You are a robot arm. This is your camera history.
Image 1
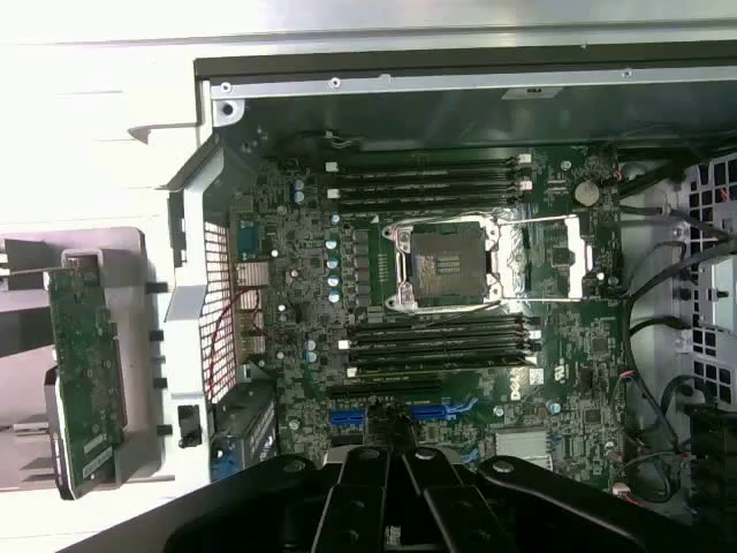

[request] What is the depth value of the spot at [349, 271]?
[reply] ~358 mm
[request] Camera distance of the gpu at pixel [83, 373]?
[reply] ~309 mm
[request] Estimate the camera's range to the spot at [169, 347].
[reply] ~207 mm
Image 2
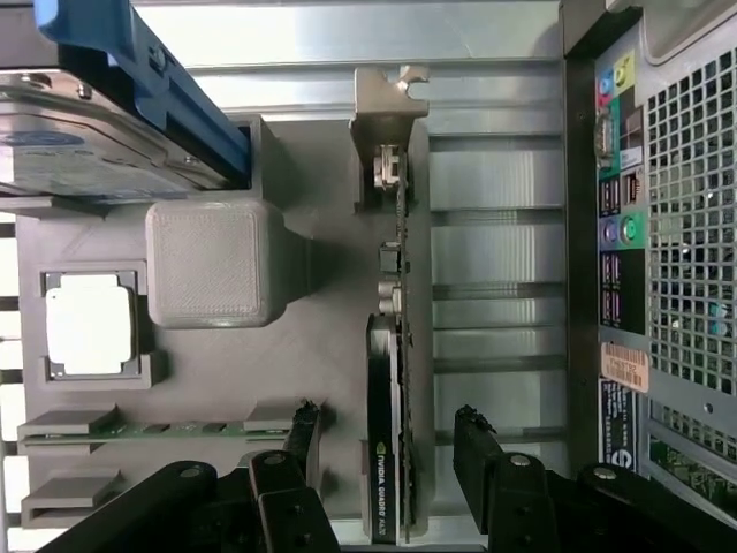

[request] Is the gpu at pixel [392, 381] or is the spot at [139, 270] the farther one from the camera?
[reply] the spot at [139, 270]
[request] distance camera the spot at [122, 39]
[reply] ~92 mm
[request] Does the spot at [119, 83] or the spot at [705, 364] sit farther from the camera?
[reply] the spot at [705, 364]
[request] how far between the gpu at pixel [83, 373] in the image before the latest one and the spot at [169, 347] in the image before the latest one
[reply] ~151 mm
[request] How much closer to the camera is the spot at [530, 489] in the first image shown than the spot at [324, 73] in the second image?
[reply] 148 mm
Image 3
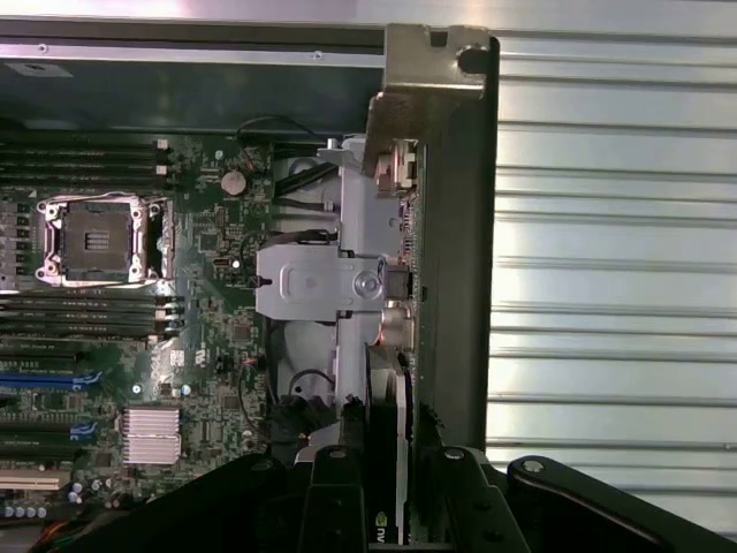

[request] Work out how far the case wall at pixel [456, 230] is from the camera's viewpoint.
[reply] ~225 mm
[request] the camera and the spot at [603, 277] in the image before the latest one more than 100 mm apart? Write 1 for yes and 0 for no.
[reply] 1
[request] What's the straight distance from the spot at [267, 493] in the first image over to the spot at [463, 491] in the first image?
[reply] ~39 mm
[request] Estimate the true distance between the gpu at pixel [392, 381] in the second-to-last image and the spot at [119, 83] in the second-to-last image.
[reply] ~120 mm
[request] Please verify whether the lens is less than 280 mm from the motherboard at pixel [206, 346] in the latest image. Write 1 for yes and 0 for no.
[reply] 0
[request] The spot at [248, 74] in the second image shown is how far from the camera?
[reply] ~241 mm
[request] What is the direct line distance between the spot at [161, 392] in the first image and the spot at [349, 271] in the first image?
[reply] ~189 mm
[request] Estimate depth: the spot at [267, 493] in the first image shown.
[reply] ~90 mm
